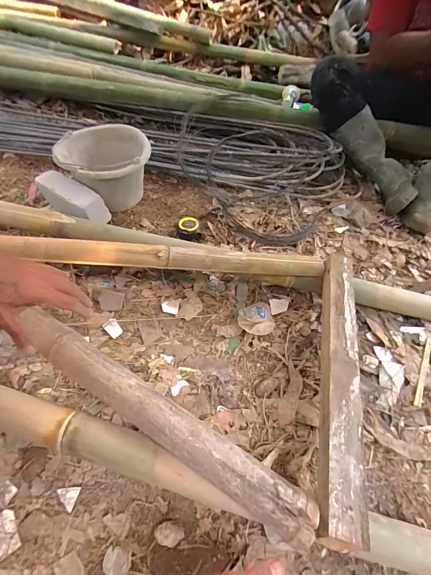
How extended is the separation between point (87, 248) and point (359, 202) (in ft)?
3.050

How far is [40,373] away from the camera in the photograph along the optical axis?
59.4 cm

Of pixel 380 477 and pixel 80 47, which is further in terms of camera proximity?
pixel 80 47

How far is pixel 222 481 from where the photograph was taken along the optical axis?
0.406 metres

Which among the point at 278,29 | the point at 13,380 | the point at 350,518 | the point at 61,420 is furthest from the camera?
the point at 278,29

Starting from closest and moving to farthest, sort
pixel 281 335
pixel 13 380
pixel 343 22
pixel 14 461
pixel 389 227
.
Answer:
1. pixel 14 461
2. pixel 13 380
3. pixel 281 335
4. pixel 389 227
5. pixel 343 22

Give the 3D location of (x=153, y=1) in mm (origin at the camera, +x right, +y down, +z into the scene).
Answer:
(-303, -1408, 1494)

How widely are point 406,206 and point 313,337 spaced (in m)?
0.661

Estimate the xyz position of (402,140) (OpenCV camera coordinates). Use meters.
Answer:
(0.694, -0.546, 1.127)

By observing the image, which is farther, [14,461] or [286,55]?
[286,55]

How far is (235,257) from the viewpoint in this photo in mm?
668

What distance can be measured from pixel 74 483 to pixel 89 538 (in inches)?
3.09

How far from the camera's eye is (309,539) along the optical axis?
0.371 metres

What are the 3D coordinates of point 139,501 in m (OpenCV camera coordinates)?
(-0.119, 0.336, 0.478)

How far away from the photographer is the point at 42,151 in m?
1.037

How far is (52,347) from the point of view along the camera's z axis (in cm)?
48.2

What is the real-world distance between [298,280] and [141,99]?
977 mm

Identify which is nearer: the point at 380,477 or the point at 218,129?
the point at 380,477

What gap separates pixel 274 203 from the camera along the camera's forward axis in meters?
1.009

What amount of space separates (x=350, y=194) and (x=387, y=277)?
1.310ft

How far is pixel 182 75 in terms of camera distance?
145.3 cm

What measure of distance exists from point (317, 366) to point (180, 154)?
0.808 meters

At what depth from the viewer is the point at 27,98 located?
4.446 feet
